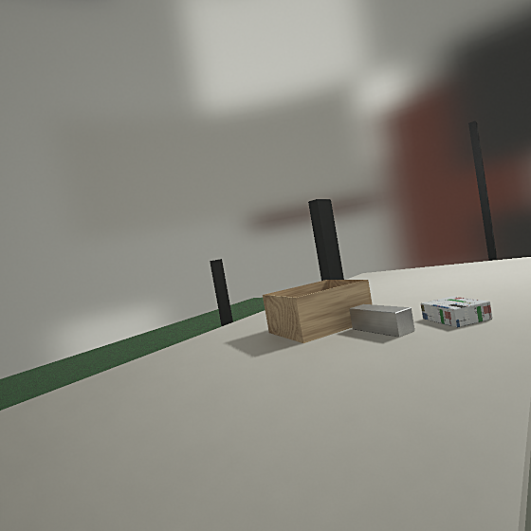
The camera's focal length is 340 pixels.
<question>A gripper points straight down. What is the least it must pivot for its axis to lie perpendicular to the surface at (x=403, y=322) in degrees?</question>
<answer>90 degrees</answer>
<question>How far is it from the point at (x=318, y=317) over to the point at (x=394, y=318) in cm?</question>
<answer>10.9cm</answer>
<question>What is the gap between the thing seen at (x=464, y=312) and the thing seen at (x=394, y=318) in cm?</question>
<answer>4.4cm</answer>
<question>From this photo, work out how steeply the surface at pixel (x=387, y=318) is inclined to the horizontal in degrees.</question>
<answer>90 degrees</answer>
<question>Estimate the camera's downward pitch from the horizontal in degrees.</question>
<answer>2 degrees</answer>
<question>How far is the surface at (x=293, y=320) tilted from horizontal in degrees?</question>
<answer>90 degrees</answer>
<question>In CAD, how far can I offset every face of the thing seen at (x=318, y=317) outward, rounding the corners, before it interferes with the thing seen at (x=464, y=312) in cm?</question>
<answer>7.2cm</answer>
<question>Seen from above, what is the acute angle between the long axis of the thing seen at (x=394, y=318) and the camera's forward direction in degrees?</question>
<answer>28 degrees</answer>
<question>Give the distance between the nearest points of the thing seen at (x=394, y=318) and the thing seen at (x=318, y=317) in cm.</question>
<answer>0.8cm</answer>
